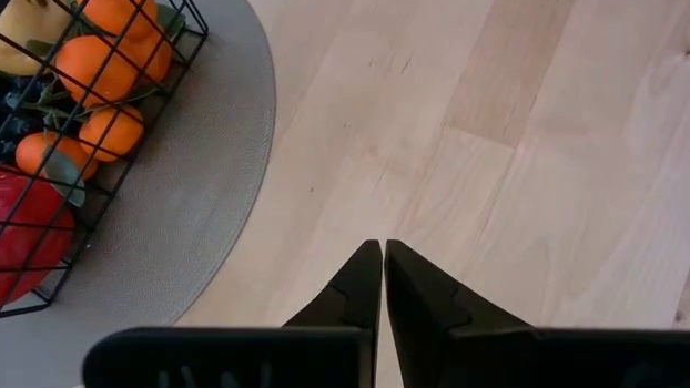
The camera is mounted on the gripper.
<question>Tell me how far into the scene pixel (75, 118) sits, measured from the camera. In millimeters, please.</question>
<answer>236</answer>
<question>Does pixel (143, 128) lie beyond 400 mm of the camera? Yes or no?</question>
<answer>No.</answer>
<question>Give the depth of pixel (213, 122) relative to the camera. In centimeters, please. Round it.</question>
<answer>27</answer>
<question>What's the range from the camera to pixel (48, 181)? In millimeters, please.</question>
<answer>214</answer>
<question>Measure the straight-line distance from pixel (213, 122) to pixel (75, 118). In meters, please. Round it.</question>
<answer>0.09</answer>
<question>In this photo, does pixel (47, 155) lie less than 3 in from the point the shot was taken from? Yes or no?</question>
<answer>No.</answer>
